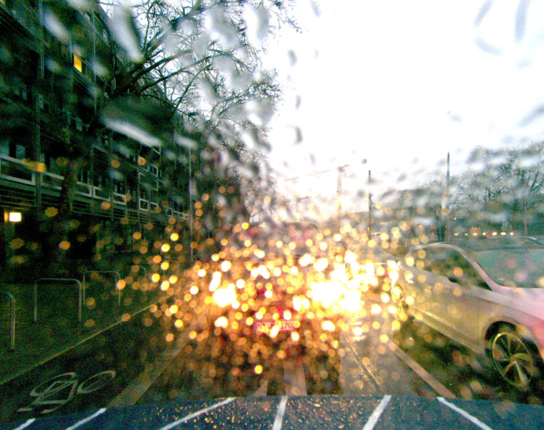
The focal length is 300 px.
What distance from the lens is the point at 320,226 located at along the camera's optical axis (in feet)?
222

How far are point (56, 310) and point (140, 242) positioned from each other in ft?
84.6

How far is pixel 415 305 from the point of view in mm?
4643

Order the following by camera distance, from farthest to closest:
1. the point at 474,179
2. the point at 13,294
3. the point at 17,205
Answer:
the point at 474,179 → the point at 17,205 → the point at 13,294

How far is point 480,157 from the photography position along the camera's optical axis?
63.1 meters

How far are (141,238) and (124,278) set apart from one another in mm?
19377

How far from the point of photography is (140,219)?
29.3 m

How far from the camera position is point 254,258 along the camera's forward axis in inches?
216

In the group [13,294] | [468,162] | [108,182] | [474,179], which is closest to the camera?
[13,294]

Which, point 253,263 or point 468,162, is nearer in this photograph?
point 253,263

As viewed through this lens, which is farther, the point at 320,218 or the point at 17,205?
the point at 320,218

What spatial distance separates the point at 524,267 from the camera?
428 centimetres

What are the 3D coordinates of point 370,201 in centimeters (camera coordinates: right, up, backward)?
(1241, 158, -3741)

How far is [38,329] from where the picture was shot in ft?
19.7

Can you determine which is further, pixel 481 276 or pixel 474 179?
pixel 474 179

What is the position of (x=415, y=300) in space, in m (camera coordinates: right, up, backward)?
(2.31, -1.37, -4.64)

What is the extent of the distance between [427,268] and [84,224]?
83.7ft

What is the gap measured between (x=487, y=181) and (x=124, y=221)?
6013 cm

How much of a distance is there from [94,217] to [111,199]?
6.05 ft

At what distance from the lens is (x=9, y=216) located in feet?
55.0

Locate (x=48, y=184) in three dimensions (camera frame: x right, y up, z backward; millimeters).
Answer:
(-13384, 1733, -19296)

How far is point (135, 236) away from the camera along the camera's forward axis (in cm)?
3139

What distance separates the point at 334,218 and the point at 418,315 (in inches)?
1979
